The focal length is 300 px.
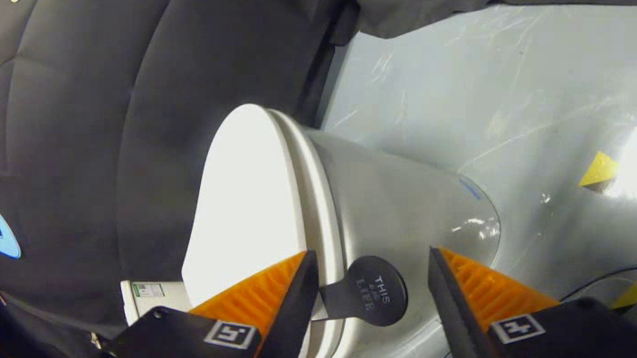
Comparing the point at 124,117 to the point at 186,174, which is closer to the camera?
the point at 124,117

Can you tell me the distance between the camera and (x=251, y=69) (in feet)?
2.198

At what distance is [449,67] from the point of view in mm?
534

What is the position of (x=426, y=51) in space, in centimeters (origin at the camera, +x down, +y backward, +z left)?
(-33.7, -59.1, -24.3)

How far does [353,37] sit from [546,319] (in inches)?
38.44

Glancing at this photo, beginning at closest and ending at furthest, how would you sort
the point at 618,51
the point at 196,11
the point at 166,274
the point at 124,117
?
the point at 618,51 < the point at 196,11 < the point at 124,117 < the point at 166,274

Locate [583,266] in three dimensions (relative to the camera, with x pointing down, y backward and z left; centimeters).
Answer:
(16.5, -27.6, -35.4)

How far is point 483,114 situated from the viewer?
0.465 meters

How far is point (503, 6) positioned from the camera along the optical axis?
1.376 feet

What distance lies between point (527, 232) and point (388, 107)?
17.96 inches

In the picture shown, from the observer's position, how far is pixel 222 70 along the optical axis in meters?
0.629

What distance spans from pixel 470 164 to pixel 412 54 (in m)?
0.353

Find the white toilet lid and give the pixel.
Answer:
[237,197]

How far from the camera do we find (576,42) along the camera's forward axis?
0.982ft

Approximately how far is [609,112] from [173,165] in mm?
901

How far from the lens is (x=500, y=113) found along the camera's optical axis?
0.434 m

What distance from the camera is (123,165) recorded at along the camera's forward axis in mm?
620

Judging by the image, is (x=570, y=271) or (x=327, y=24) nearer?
(x=570, y=271)
